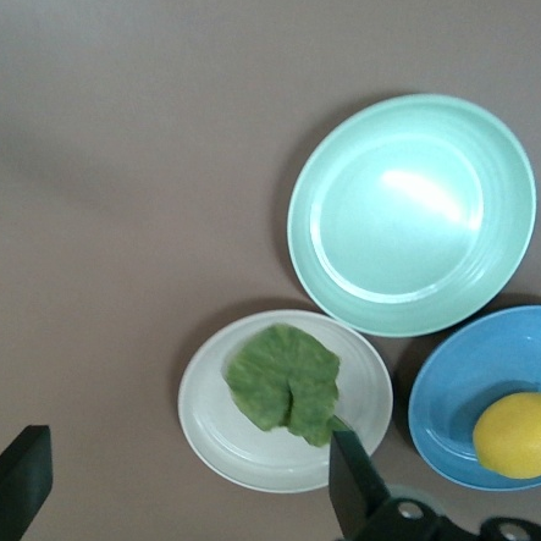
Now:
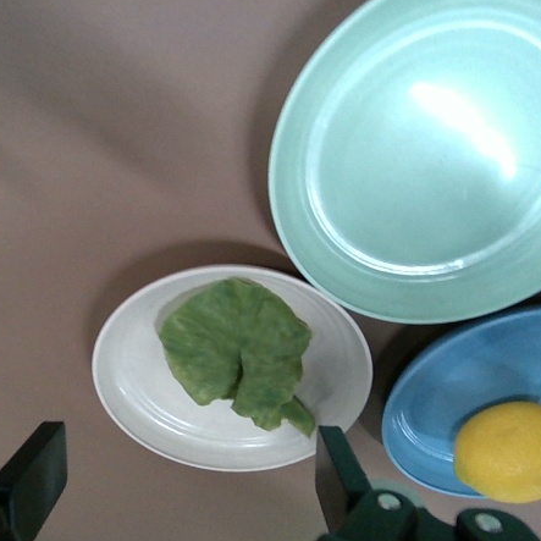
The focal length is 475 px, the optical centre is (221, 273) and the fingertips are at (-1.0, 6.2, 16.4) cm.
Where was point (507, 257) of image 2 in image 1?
[465, 277]
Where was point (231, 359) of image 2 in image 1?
[282, 389]
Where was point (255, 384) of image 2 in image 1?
[303, 404]
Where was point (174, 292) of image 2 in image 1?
[232, 341]
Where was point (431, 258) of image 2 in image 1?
[412, 287]
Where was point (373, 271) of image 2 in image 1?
[373, 303]
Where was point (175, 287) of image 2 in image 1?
[233, 337]
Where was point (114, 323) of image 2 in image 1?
[192, 371]
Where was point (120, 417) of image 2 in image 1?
[206, 457]
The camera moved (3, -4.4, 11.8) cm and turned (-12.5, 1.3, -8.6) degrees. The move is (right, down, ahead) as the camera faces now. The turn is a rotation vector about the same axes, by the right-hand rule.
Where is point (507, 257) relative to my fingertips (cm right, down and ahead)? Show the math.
In image 1: (465, 277)
Lens distortion: small
Corrected for the turn = (465, 277) rotated by (12.5, -1.3, 8.6) degrees = (459, 209)
Parallax in x = 459 - 507 = -48 px
Pixels from centre = 459 - 221 = 238 px
Depth = (focal length × move right - pixels from centre × move ahead) / parallax = (475 × 3 - 238 × 11.8) / (-48) = (1425 - 2808.4) / (-48) = -1383.4 / (-48) = 28.8 cm
Right of the camera ≈ 17.6 cm
Down from the camera ≈ -1.0 cm
Offset = (right, down, depth) - fingertips = (17.6, -1.0, 28.8) - (-1.0, 6.2, 16.4) = (18.6, -7.2, 12.4) cm
Would closing now pinch that exact spot? no
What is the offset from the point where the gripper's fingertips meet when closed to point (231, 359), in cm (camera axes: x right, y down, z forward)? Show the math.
In image 1: (282, 389)
Lens distortion: small
Corrected for the turn = (282, 389) rotated by (12.5, -1.3, 8.6) degrees = (260, 290)
Parallax in y = 290 - 359 = -69 px
Pixels from centre = 290 - 273 = 17 px
Depth = (focal length × move down - pixels from centre × move ahead) / parallax = (475 × (-4.4) - 17 × 11.8) / (-69) = (-2090 - 200.6) / (-69) = -2290.6 / (-69) = 33.2 cm
Right of the camera = (x - centre x) × depth / focal length = (231 - 221) × 33.2 / 475 = 0.7 cm
Down from the camera = (y - centre y) × depth / focal length = (359 - 273) × 33.2 / 475 = 6.0 cm
Offset = (right, down, depth) - fingertips = (0.7, 6.0, 33.2) - (-1.0, 6.2, 16.4) = (1.7, -0.2, 16.8) cm
Would closing now pinch that exact spot? no
